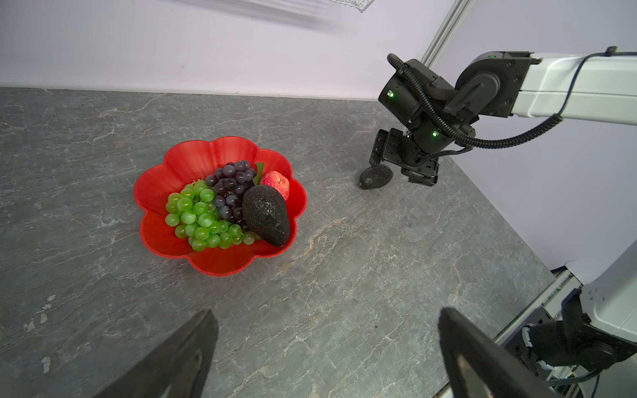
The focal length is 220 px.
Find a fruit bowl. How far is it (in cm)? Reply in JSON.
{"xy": [193, 158], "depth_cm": 40.4}
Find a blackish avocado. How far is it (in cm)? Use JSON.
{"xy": [264, 202], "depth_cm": 31.6}
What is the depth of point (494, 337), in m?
0.421
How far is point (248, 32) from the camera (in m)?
0.539
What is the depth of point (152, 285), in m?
0.306
